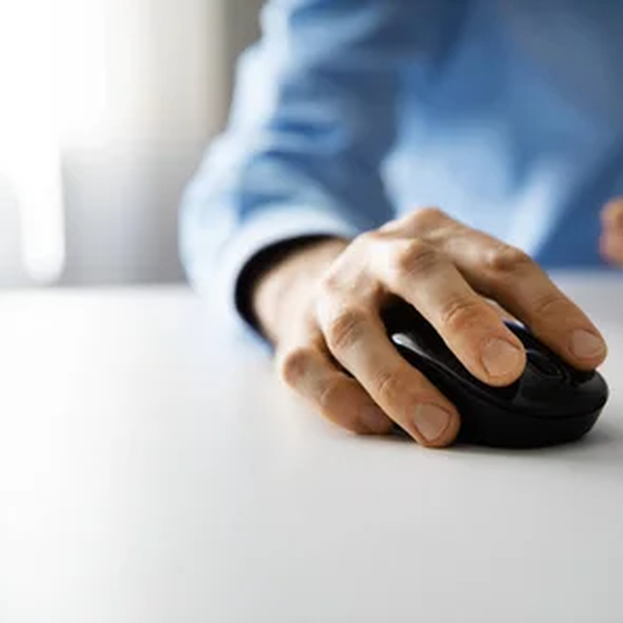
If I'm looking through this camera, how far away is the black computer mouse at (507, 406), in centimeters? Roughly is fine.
58

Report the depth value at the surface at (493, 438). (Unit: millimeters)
585

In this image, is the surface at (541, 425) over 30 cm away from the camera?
Yes.

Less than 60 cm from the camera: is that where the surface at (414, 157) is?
No.

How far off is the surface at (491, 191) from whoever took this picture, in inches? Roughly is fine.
42

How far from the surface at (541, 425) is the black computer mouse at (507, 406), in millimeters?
14

